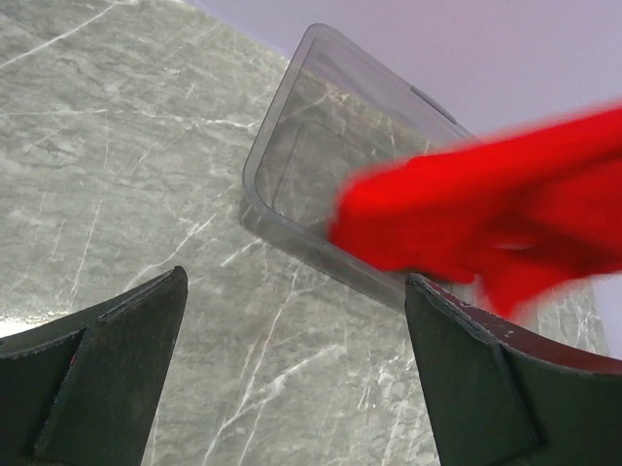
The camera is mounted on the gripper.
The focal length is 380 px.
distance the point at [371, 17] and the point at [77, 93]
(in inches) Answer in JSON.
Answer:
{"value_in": 14.4}
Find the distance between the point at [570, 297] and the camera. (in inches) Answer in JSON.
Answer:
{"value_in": 29.0}
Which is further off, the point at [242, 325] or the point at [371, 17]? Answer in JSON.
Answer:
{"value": "point at [371, 17]"}
